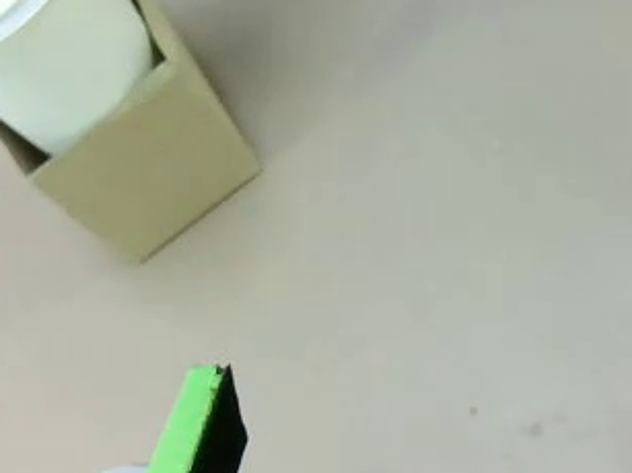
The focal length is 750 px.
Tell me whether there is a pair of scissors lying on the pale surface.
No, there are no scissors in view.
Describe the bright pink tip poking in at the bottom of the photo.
The tip at the bottom is bright green and black, not pink.
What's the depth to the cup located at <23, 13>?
Depth: 23.7 cm.
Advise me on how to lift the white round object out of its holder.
Grip its rim and lift straight out.
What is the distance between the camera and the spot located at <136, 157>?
I'd say 32.4 cm.
